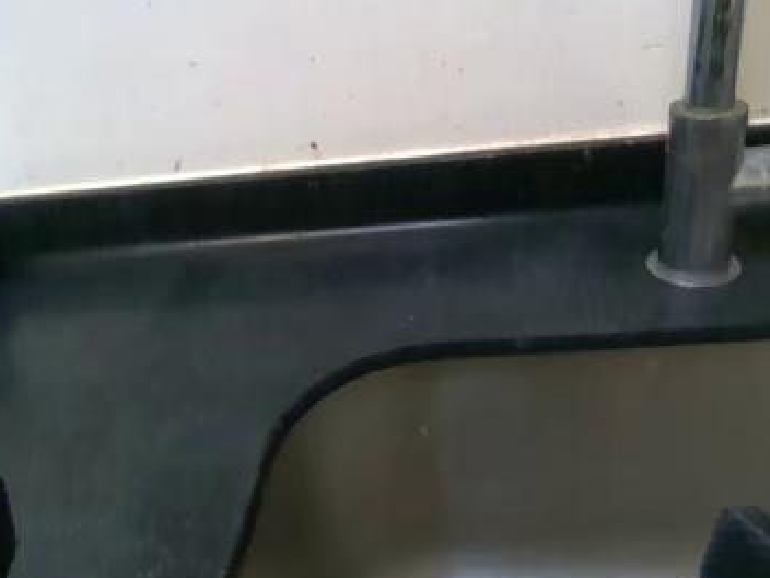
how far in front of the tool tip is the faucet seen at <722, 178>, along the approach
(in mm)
roughly 285 millimeters
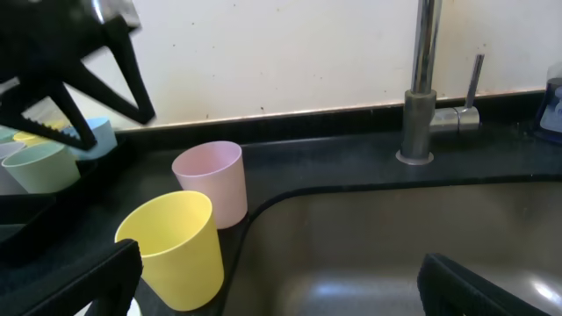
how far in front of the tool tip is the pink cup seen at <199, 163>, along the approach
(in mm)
roughly 227 millimeters
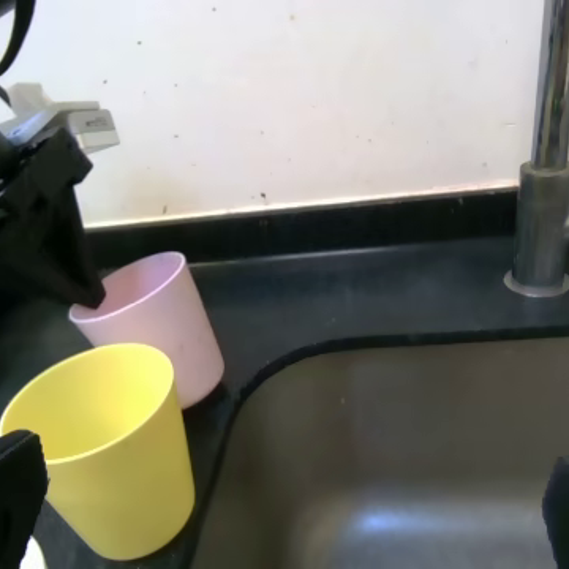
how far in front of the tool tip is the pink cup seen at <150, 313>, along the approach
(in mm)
roughly 180 millimeters
